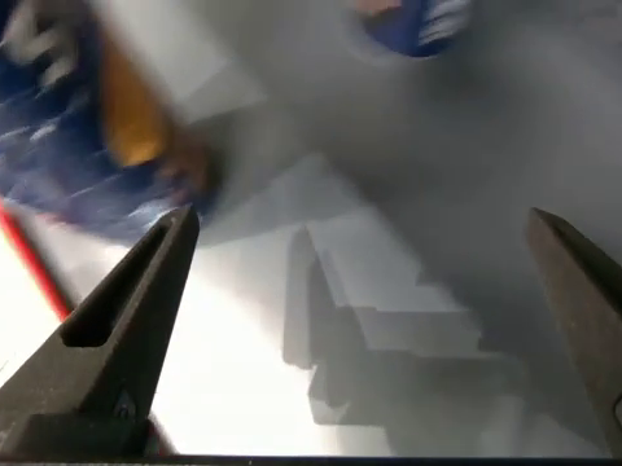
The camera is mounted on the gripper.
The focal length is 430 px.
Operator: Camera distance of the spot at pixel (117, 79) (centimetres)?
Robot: 12.0
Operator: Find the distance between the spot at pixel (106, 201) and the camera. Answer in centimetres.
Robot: 14.6
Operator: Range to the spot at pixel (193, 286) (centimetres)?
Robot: 21.9
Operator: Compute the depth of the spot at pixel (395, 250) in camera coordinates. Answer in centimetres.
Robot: 21.7
